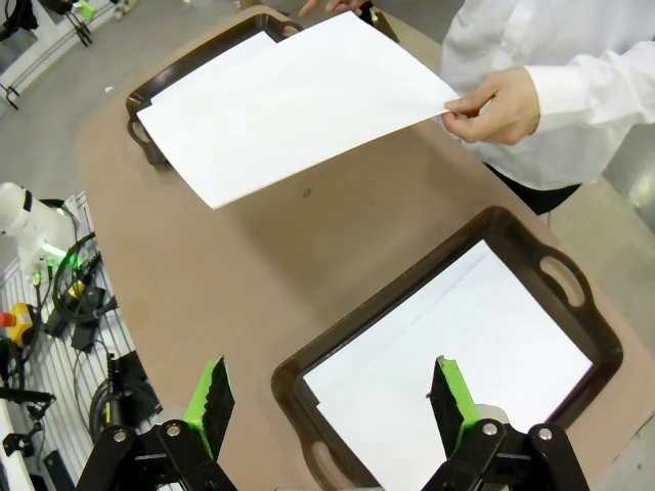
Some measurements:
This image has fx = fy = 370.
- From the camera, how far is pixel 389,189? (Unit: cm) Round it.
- roughly 53 cm
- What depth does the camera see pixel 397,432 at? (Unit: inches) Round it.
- roughly 16 in
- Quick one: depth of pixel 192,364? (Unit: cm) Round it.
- roughly 48 cm
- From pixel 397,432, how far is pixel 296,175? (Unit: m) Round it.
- roughly 0.40 m
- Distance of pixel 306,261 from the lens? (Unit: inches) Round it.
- roughly 20 in
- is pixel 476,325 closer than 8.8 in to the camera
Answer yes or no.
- no
